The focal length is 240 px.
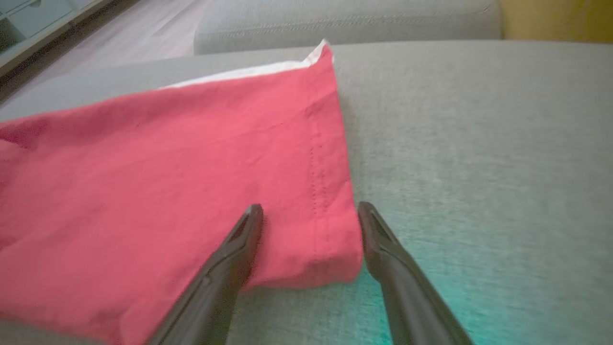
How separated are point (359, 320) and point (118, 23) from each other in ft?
8.39

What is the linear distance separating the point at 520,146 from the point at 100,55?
81.32 inches

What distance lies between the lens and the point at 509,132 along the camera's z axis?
122 millimetres

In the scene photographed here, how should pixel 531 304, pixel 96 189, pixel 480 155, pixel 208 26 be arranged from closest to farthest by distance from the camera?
pixel 531 304 < pixel 480 155 < pixel 96 189 < pixel 208 26

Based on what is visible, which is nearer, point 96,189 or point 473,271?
point 473,271

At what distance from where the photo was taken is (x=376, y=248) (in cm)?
8.0

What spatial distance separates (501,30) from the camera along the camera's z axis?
34.1cm

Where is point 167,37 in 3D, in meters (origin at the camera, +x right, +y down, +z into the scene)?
(-0.816, -0.900, 1.343)

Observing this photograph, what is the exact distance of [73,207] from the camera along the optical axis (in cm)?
13.0

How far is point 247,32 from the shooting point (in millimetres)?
400

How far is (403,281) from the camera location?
0.07 meters

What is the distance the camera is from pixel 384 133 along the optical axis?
0.14m

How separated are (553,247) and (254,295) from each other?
0.12 metres

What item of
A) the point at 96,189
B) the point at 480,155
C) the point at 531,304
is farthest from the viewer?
the point at 96,189

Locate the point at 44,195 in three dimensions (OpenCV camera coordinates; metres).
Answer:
(-0.164, 0.002, 0.139)

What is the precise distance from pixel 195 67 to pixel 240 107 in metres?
0.14

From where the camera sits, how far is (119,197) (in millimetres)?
131

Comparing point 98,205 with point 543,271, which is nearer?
point 543,271

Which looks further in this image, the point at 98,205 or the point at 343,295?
the point at 98,205

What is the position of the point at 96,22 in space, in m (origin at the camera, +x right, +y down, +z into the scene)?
(-1.767, -1.421, 1.870)

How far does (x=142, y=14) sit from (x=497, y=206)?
248.0 centimetres

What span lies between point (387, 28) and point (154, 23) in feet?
6.17

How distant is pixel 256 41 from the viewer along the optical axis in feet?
1.32
